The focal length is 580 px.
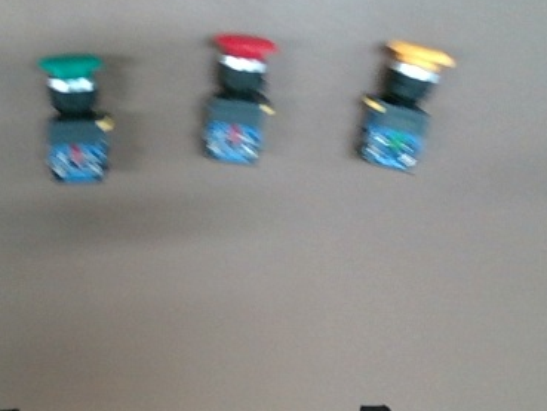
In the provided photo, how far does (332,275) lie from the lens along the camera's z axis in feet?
1.41

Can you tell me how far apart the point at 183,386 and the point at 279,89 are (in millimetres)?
241

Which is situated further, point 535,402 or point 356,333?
point 535,402

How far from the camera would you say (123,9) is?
1.165 ft

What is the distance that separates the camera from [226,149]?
363 millimetres

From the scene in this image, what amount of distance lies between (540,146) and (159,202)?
0.27 m

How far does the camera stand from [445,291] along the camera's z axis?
1.462 ft

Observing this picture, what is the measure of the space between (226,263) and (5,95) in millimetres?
189

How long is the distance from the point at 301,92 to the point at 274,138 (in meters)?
0.04

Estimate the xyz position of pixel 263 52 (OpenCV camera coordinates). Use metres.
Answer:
(-0.007, -0.092, 0.347)

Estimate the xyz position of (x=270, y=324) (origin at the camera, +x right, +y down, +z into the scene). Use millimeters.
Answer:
(-3, 90, 438)

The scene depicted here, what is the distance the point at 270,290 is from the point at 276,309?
0.056ft

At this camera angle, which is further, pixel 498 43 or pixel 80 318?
pixel 80 318

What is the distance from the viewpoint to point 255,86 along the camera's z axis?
354mm

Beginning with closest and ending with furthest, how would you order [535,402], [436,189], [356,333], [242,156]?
1. [242,156]
2. [436,189]
3. [356,333]
4. [535,402]

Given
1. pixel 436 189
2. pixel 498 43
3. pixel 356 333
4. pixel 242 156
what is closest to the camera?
pixel 242 156

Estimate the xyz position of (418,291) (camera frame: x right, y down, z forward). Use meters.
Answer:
(0.109, 0.065, 0.443)

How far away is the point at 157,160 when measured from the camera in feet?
1.27

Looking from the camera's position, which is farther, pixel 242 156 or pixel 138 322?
pixel 138 322

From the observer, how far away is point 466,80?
395 mm

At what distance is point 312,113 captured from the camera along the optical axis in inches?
15.35

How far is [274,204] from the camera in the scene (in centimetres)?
40.8

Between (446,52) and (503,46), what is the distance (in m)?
0.04
